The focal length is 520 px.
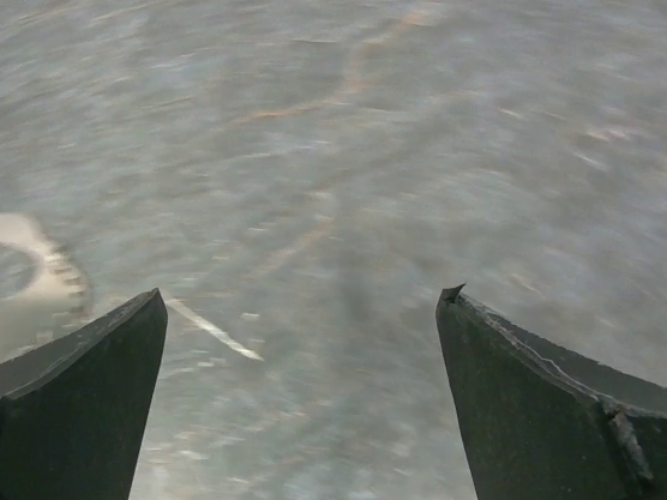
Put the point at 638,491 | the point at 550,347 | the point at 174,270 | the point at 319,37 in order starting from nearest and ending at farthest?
the point at 638,491, the point at 550,347, the point at 174,270, the point at 319,37

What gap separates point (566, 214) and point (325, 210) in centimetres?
13.3

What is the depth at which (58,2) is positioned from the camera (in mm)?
376

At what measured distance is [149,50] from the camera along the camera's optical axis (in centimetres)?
35.2

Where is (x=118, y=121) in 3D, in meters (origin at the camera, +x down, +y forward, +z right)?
(-0.085, 0.333, -0.142)

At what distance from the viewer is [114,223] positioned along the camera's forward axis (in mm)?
307

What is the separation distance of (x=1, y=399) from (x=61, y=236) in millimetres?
263

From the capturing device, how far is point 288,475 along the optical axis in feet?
0.828

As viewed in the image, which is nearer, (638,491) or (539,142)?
(638,491)

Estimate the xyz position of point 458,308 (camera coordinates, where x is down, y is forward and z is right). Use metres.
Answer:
(0.015, 0.133, 0.031)

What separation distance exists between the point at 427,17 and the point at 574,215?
162mm

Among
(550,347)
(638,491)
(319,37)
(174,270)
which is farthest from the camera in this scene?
(319,37)

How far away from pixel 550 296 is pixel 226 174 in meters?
0.195

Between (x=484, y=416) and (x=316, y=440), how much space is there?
0.523ft

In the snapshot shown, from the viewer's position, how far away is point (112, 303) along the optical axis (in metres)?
0.289

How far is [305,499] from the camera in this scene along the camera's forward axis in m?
0.248

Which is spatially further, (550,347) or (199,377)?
(199,377)

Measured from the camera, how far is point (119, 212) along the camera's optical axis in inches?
12.18

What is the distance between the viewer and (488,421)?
0.366ft

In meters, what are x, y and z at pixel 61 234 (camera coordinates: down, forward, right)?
(-0.010, 0.307, -0.166)

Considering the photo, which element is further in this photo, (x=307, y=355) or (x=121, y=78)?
(x=121, y=78)

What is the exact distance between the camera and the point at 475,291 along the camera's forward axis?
279 millimetres

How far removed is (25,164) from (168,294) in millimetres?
140
